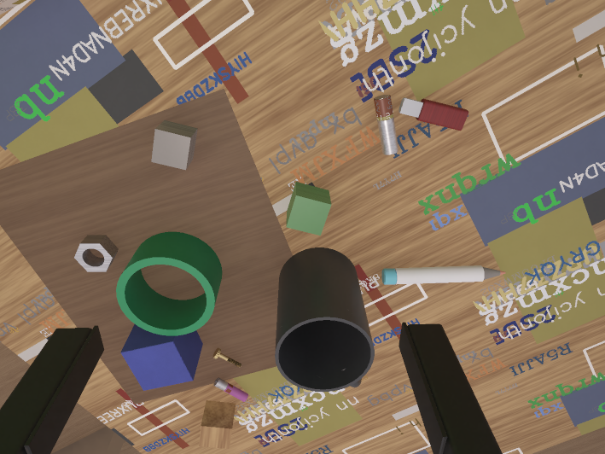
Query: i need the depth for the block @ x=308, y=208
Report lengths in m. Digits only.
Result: 0.387
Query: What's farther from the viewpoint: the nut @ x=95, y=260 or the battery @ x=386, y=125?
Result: nut
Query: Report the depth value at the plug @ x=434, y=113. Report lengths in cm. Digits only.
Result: 37.1
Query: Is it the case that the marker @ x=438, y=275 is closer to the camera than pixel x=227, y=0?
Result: no
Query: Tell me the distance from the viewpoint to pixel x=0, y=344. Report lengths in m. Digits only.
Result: 1.340
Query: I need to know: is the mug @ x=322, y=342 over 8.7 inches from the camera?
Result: yes
